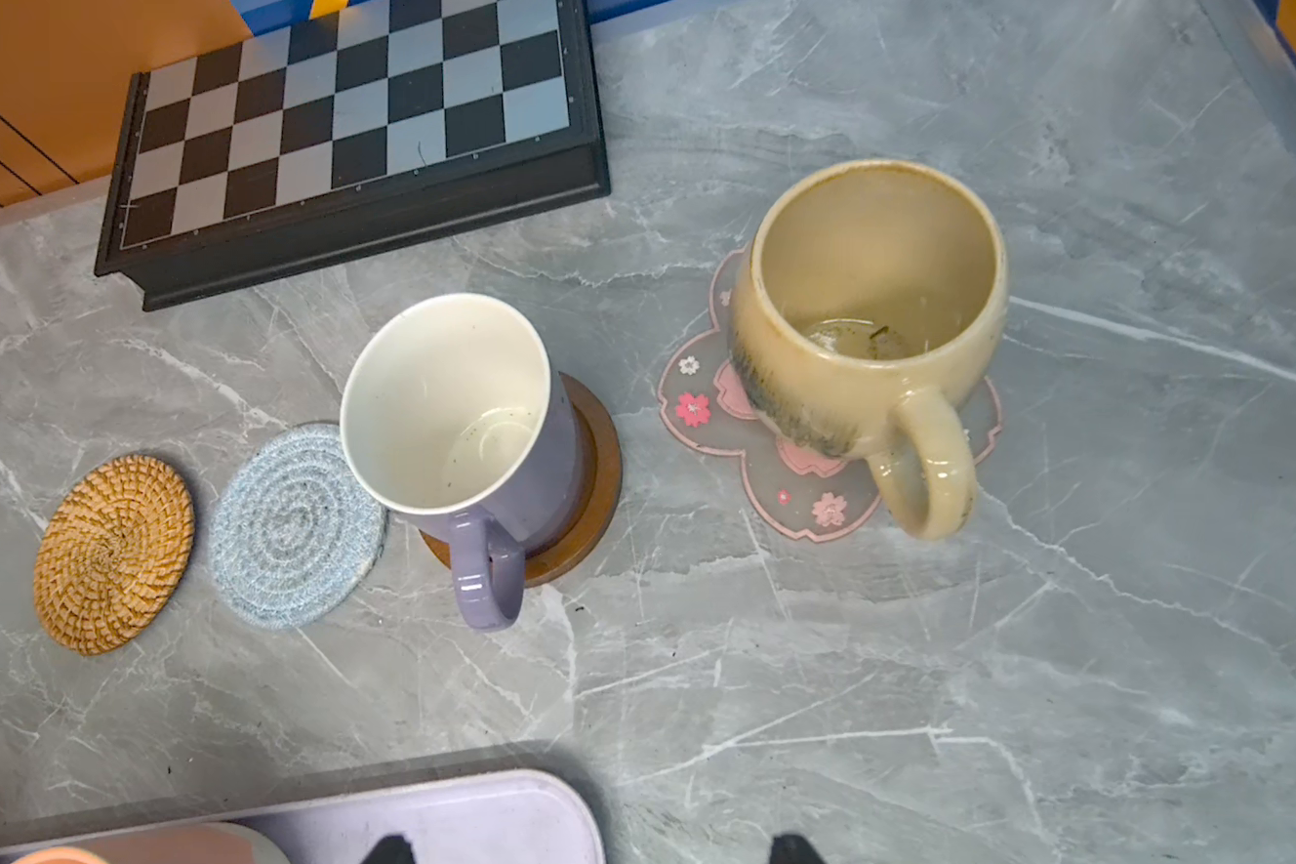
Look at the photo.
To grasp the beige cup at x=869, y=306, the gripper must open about 89 millimeters.
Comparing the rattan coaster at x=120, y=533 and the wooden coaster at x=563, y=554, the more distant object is the rattan coaster.
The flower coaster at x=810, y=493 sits 304 millimeters from the camera.
